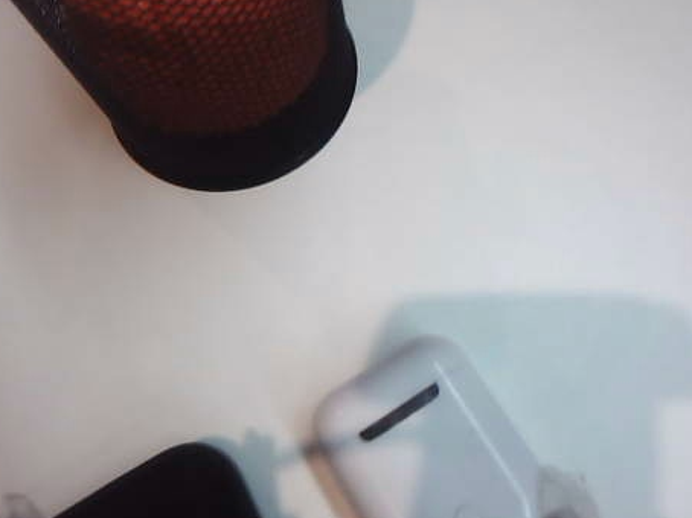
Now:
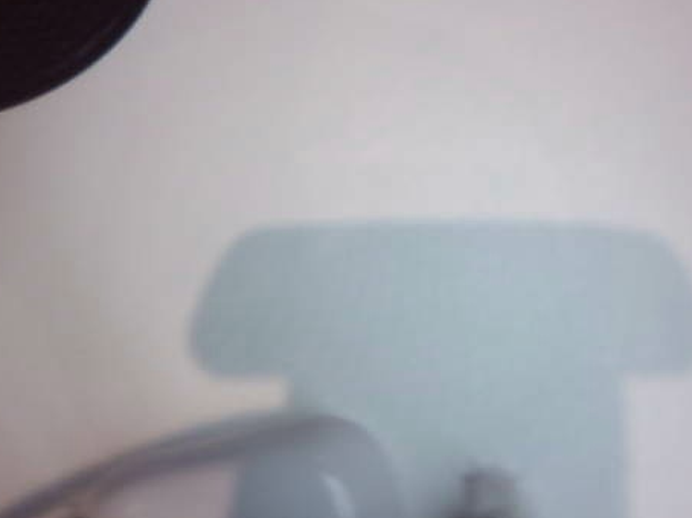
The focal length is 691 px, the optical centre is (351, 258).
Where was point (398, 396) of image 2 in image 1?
[514, 344]
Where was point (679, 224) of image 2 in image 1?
[685, 232]
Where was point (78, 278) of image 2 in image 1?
[314, 283]
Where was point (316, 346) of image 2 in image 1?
[461, 316]
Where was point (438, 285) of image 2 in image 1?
[533, 277]
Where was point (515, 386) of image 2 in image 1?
[587, 334]
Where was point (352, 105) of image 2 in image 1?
[471, 171]
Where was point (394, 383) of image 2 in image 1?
[511, 336]
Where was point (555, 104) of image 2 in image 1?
[600, 162]
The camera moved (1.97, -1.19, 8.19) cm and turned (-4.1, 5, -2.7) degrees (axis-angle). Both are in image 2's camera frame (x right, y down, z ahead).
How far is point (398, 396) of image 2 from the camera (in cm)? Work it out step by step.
In image 1: (514, 344)
Lens distortion: small
With the camera's turn undone = (514, 344) rotated by (4.1, -5, 2.7) degrees = (448, 299)
Parallax in y = 299 − 396 = -97 px
Pixels from centre = 299 − 258 = 41 px
Depth = (focal length × move down − pixels from centre × move ahead) ÷ parallax = (691 × (-1.19) − 41 × 8.19) ÷ (-97) = (-822.29 − 335.79) ÷ (-97) = -1158.08 ÷ (-97) = 11.9 cm
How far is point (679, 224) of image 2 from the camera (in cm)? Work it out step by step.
In image 1: (685, 232)
Lens distortion: small
With the camera's turn undone = (685, 232) rotated by (4.1, -5, 2.7) degrees = (617, 198)
Parallax in x = 617 − 679 = -62 px
Pixels from centre = 617 − 351 = 266 px
Depth = (focal length × move right − pixels from centre × move ahead) ÷ parallax = (691 × 1.97 − 266 × 8.19) ÷ (-62) = (1361.27 − 2178.54) ÷ (-62) = -817.27 ÷ (-62) = 13.2 cm
